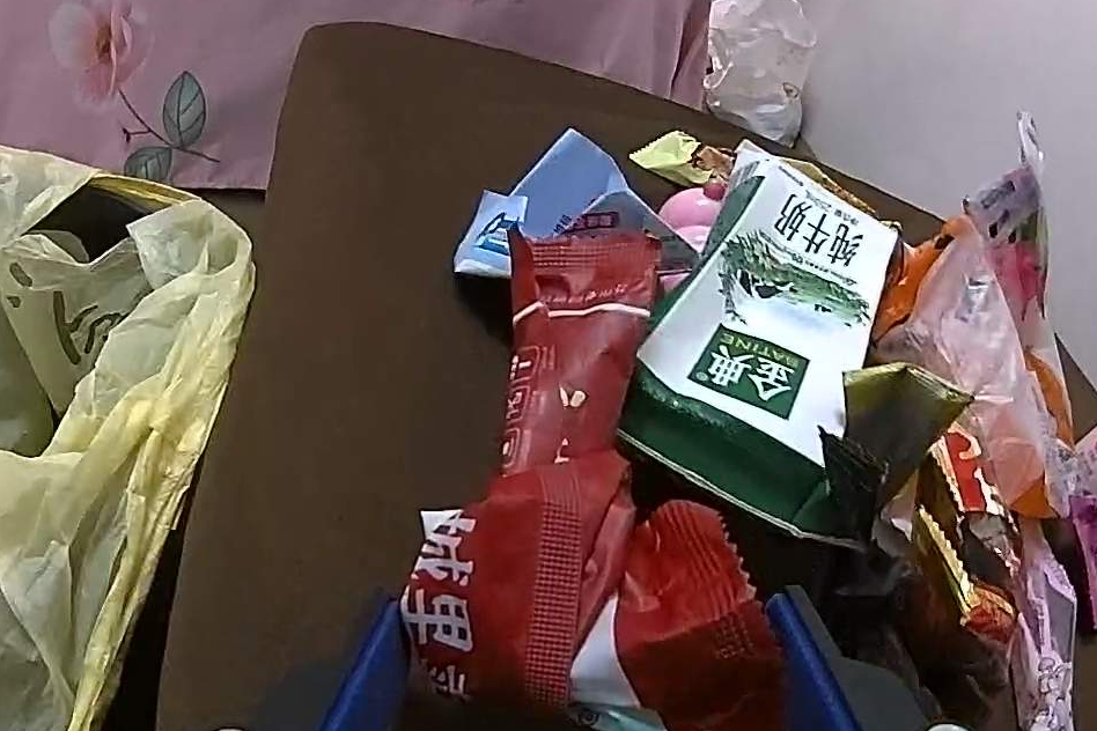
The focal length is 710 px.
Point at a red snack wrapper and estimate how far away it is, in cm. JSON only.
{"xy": [580, 289], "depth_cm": 14.4}
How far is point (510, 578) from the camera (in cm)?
11.1
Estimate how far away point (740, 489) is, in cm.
15.7
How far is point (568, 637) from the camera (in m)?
0.108
